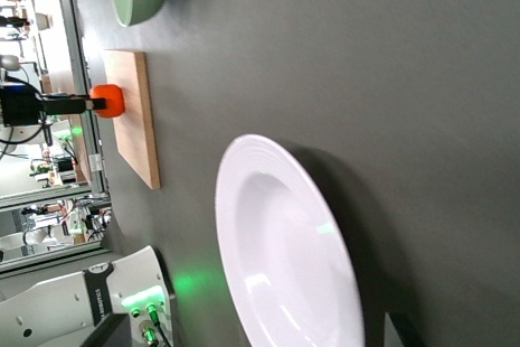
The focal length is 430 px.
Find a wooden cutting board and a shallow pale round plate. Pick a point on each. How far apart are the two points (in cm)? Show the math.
Wooden cutting board: pixel (124, 66), depth ≈ 78.0 cm
Shallow pale round plate: pixel (283, 251), depth ≈ 37.0 cm
Offset across the image ≈ 38.5 cm
Depth offset = 78.0 − 37.0 = 41.0 cm
Straight-line distance = √(offset across the image² + depth offset²) = √(38.5² + 41.0²) = 56.2 cm
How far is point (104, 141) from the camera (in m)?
1.317
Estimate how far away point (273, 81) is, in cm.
34.9
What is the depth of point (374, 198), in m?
0.266
